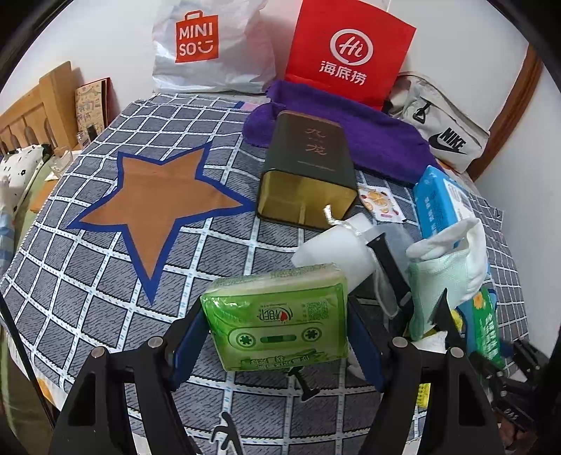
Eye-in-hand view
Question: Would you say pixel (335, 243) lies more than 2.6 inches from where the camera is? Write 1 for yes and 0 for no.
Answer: 1

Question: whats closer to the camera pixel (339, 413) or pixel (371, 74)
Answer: pixel (339, 413)

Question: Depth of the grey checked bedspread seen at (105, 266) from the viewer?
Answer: 5.6 inches

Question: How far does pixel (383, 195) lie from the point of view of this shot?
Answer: 10.0 inches

